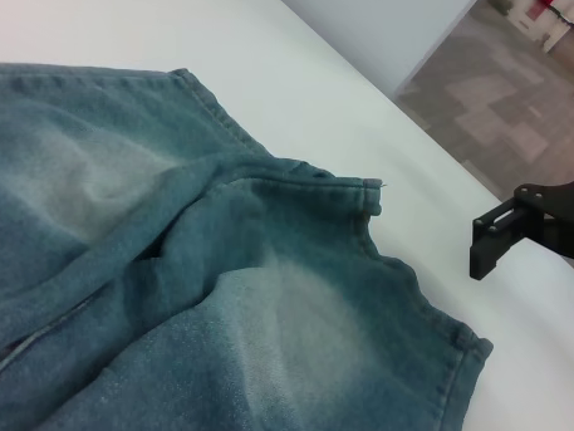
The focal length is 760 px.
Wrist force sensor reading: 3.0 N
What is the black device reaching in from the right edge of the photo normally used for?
Gripping objects
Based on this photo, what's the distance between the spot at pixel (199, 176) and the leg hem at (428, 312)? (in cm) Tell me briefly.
Best guess: 19.6 centimeters.
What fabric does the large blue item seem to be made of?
Denim
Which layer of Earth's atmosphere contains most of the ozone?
The stratosphere
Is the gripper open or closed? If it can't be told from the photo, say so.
It can't be told for sure
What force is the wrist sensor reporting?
3.0 N
